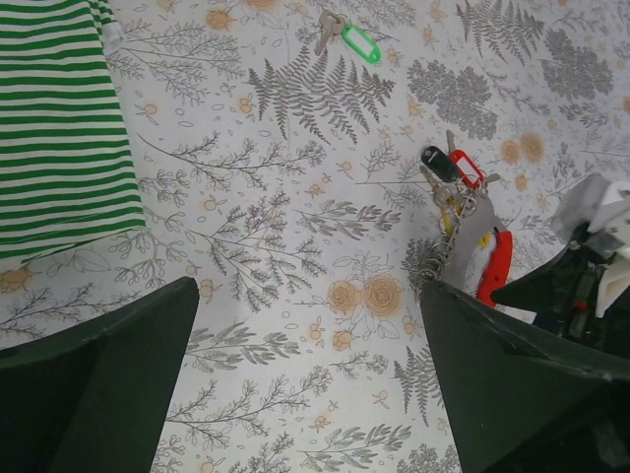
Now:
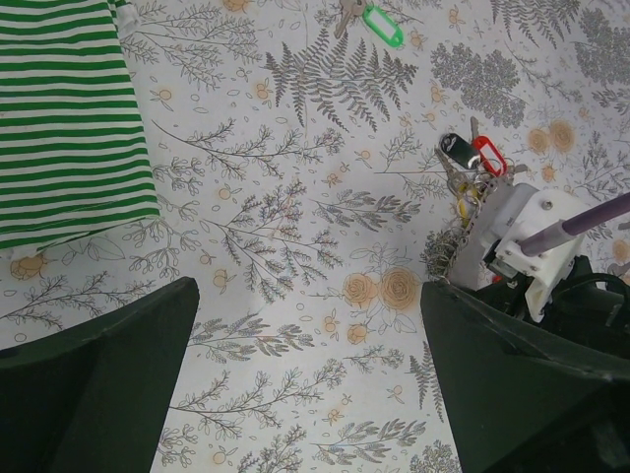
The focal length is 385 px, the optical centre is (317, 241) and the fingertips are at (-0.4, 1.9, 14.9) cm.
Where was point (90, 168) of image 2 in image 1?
[75, 180]
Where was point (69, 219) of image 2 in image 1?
[55, 231]
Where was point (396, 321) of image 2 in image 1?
[380, 328]
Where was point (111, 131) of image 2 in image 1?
[97, 144]
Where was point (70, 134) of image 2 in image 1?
[55, 147]
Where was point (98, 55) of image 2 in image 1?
[84, 71]
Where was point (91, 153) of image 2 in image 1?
[76, 166]
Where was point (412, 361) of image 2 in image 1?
[397, 366]
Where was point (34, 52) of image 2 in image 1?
[20, 68]
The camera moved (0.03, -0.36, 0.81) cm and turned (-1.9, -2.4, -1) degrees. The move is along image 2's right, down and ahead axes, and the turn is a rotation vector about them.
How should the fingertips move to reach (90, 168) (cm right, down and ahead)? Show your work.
Same point in image 1: (75, 180)
Lens distortion: small
Corrected for the turn = (75, 180) rotated by (1.9, 2.4, 1) degrees = (97, 165)
Disparity in x = 97 − 90 = 7 px, too small to triangulate
Estimated depth ≈ 26.6 cm
Right of the camera ≈ -15.9 cm
Down from the camera ≈ -5.2 cm
From the fingertips = (right, down, depth) − fingertips = (-15.9, -5.2, 26.6) − (-0.4, 1.9, 14.9) = (-15.5, -7.1, 11.7) cm
Would closing now pinch that exact spot? no
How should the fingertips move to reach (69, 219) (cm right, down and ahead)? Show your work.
Same point in image 1: (55, 231)
Lens distortion: small
Corrected for the turn = (55, 231) rotated by (1.9, 2.4, 1) degrees = (78, 214)
Disparity in x = 78 − 69 = 9 px, too small to triangulate
Estimated depth ≈ 25.1 cm
Right of the camera ≈ -16.4 cm
Down from the camera ≈ -1.5 cm
From the fingertips = (right, down, depth) − fingertips = (-16.4, -1.5, 25.1) − (-0.4, 1.9, 14.9) = (-16.0, -3.4, 10.2) cm
Would closing now pinch that exact spot? no
